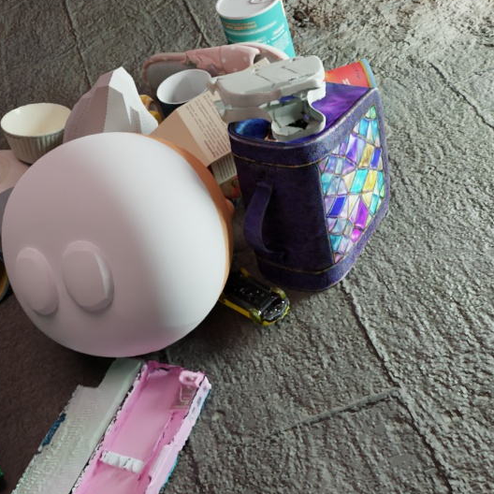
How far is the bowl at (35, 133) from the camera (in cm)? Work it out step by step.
Edges: (0, 125), (65, 125)
Physical size across the line of sight ~ 10.6 cm
Size in the image = 65 - 0 = 65 px
Focal length ~ 860 px
Distance from the camera = focal length * physical size / size in the image = 860 * 10.6 / 65 = 140.2 cm
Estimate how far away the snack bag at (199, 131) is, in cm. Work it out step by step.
Edges: (162, 121), (236, 175)
Physical size across the line of sight ~ 12.2 cm
Size in the image = sqrt((236 - 162)**2 + (175 - 121)**2) = 92 px
Distance from the camera = focal length * physical size / size in the image = 860 * 12.2 / 92 = 114.0 cm
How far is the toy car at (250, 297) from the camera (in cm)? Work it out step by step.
Edges: (226, 282), (286, 315)
Physical size across the line of sight ~ 8.1 cm
Size in the image = sqrt((286 - 226)**2 + (315 - 282)**2) = 68 px
Distance from the camera = focal length * physical size / size in the image = 860 * 8.1 / 68 = 102.4 cm
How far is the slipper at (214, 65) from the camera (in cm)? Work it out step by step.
Edges: (141, 72), (285, 53)
Physical size across the line of sight ~ 22.4 cm
Size in the image = sqrt((285 - 141)**2 + (72 - 53)**2) = 145 px
Distance from the camera = focal length * physical size / size in the image = 860 * 22.4 / 145 = 132.9 cm
